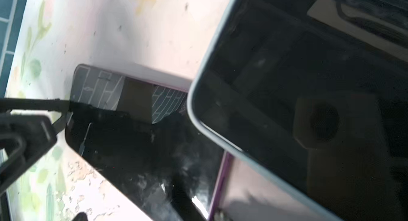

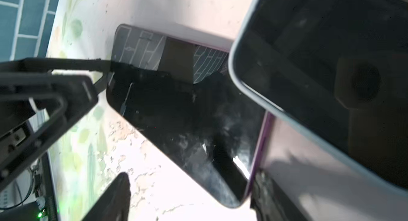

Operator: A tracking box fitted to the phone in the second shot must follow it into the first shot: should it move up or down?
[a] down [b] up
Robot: a
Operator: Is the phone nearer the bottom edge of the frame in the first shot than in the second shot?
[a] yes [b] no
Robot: a
